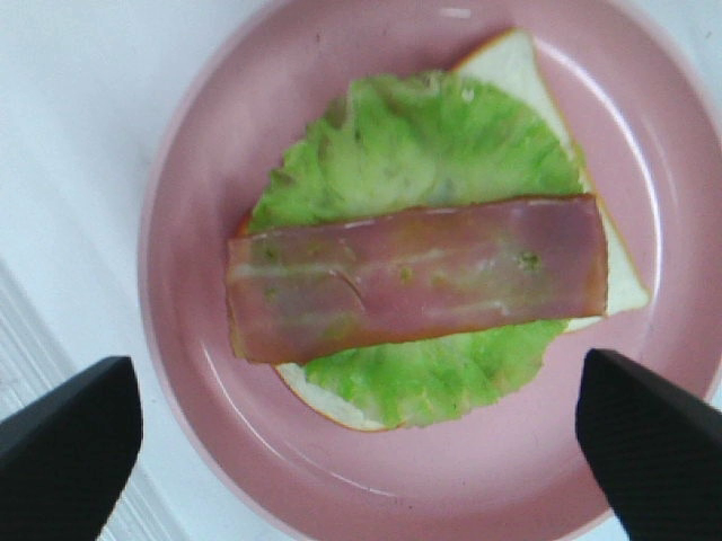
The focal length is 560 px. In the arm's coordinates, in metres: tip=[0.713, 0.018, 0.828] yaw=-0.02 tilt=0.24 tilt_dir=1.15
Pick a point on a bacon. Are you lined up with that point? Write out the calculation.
Bacon: pixel (414, 273)
Spot straight below the gripper: (337, 316)
Error right in the picture ≈ 0.025 m
Error up in the picture ≈ 0.014 m
Picture right, in the arm's axes = (cos(yaw), sin(yaw)) = (cos(-0.02), sin(-0.02)) = (1.000, -0.020)
Picture up, in the arm's axes = (-sin(yaw), cos(yaw)) = (0.020, 1.000)
Move = error right * picture right + error up * picture up = 0.025 * (1.000, -0.020) + 0.014 * (0.020, 1.000) = (0.025, 0.013) m
New position = tip + move = (0.713, 0.018) + (0.025, 0.013) = (0.738, 0.031) m
Distance to move = sqrt(0.025^2 + 0.013^2) = 0.028 m
Lined up (within 0.02 m)? 0.028 >= 0.02, so no
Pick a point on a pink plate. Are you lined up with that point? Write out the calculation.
Pink plate: pixel (502, 472)
Spot straight below the gripper: (337, 316)
Error right in the picture ≈ 0.070 m
Error up in the picture ≈ -0.074 m
Picture right, in the arm's axes = (cos(yaw), sin(yaw)) = (cos(-0.02), sin(-0.02)) = (1.000, -0.020)
Picture up, in the arm's axes = (-sin(yaw), cos(yaw)) = (0.020, 1.000)
Move = error right * picture right + error up * picture up = 0.070 * (1.000, -0.020) + (-0.074) * (0.020, 1.000) = (0.069, -0.075) m
New position = tip + move = (0.713, 0.018) + (0.069, -0.075) = (0.782, -0.057) m
Distance to move = sqrt(0.069^2 + (-0.075)^2) = 0.102 m
Lined up (within 0.02 m)? 0.102 >= 0.02, so no
